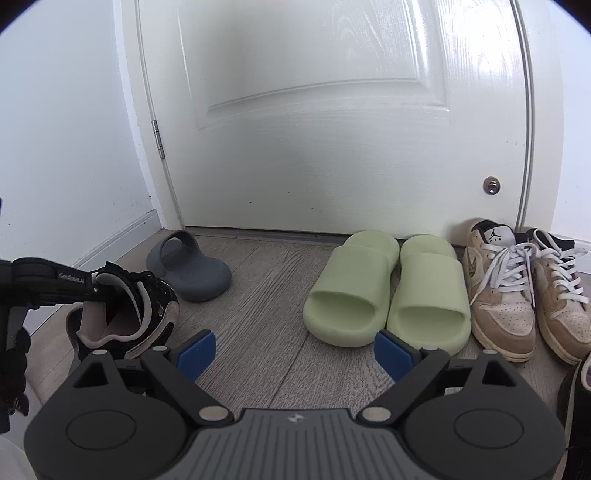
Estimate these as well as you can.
estimated depth of the tan sneakers at (517, 292): 26.9 cm.
the tan sneakers at (517, 292) to pixel (399, 47) straight line: 39.6 cm.
pixel (421, 135) depth estimate: 37.5 cm.
pixel (92, 87) z-depth: 45.6 cm.
pixel (310, 405)-pixel (259, 284) closer to camera: Pixel (310, 405).
pixel (427, 367) distance from viewpoint: 7.4 cm.
measured distance pixel (259, 284) to pixel (99, 142): 57.9 cm.
